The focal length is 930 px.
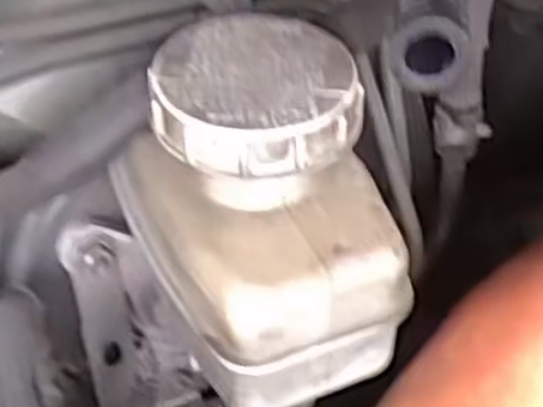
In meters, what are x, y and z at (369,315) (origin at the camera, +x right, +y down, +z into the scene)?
(0.027, 0.030, 0.250)

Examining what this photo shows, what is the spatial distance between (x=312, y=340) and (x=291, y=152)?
0.051 meters

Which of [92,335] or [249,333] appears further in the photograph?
[92,335]

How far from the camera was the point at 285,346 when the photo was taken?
242mm

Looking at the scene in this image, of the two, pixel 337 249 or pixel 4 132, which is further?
pixel 4 132

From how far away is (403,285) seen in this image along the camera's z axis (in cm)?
25.1

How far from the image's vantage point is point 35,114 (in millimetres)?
328

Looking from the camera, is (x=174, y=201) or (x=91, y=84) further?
(x=91, y=84)

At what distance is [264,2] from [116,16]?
0.053 metres

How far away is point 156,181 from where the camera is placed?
265 mm

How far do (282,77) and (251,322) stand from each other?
0.212 feet

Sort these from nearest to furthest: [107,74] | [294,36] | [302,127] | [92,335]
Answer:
[302,127] < [294,36] < [107,74] < [92,335]

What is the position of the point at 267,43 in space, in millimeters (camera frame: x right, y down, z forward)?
(-1, -44, 254)

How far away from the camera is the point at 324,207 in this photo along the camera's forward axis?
256 millimetres

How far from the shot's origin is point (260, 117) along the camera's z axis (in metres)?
0.230

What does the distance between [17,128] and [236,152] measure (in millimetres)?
128

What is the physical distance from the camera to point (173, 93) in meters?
0.237

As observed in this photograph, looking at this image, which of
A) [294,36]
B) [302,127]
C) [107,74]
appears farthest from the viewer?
[107,74]

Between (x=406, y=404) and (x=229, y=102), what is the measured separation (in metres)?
0.102

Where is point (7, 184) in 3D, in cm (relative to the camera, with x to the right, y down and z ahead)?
(-8.1, -0.6, 28.7)

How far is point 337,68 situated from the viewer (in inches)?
9.76

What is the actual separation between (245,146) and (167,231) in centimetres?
4.5

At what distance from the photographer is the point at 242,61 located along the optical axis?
0.812 feet
